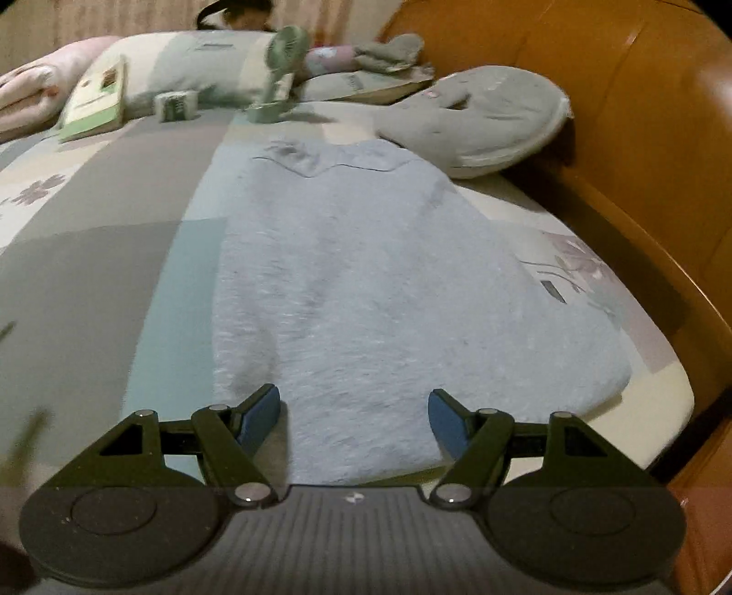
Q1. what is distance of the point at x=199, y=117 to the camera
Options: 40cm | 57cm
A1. 57cm

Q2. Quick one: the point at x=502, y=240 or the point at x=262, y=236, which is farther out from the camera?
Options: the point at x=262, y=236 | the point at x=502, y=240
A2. the point at x=502, y=240

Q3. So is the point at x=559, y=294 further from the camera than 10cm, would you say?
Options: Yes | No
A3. Yes

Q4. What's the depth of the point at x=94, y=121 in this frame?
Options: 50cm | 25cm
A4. 50cm

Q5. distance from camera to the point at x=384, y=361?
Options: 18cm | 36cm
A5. 18cm

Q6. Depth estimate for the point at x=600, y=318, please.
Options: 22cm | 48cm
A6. 22cm

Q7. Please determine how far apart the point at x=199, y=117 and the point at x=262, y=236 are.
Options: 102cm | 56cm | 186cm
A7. 56cm

